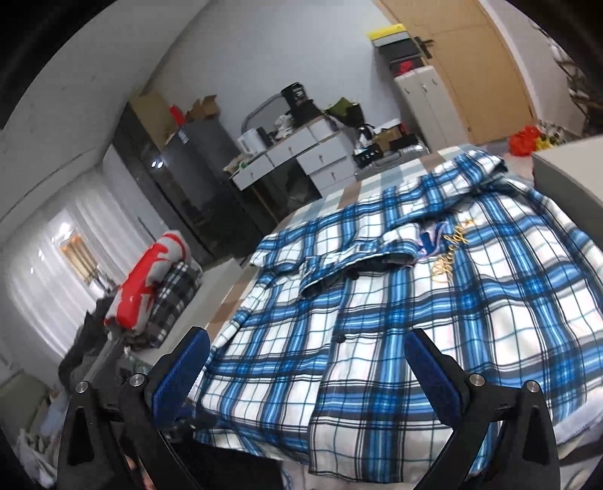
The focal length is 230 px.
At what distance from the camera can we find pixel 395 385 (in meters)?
0.17

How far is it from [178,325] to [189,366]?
0.45 m

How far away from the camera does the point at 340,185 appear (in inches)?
62.51

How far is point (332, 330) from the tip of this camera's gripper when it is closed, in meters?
0.15

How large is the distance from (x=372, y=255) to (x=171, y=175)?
2.37m

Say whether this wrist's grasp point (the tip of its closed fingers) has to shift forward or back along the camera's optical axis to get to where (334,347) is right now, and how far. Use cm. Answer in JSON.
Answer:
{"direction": "forward", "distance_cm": 11.0}

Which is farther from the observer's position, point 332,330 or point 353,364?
point 332,330

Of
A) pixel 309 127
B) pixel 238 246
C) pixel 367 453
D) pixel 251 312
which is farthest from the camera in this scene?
pixel 238 246

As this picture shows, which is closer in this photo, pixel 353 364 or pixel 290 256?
pixel 353 364

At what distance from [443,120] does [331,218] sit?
124.6 centimetres

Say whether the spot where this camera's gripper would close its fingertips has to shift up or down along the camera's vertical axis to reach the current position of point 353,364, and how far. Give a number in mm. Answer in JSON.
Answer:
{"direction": "down", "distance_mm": 63}

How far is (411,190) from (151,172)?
2.62 meters

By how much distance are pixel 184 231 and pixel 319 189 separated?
1.69m

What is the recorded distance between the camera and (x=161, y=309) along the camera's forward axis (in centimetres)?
42.6

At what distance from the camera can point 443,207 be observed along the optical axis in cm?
29.0

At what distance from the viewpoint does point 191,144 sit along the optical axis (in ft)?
5.25

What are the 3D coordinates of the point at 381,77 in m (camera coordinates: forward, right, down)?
(1.315, 0.553, -1.437)

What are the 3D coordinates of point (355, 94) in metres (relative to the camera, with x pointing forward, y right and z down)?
(1.478, 0.363, -1.335)

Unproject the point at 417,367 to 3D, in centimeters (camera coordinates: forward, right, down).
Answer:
(8.8, 4.8, 4.7)

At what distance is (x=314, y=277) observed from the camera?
32.5 cm

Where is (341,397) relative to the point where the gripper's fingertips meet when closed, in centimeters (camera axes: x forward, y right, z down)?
(5.5, 2.7, 8.7)

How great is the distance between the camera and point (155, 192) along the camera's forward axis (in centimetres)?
211.5

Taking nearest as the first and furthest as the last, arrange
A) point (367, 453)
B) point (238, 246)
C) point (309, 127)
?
point (367, 453)
point (309, 127)
point (238, 246)

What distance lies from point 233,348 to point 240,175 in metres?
1.65

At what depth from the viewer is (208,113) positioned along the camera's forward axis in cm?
171.6

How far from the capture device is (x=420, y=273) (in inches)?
9.97

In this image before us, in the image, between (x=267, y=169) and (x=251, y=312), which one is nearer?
(x=251, y=312)
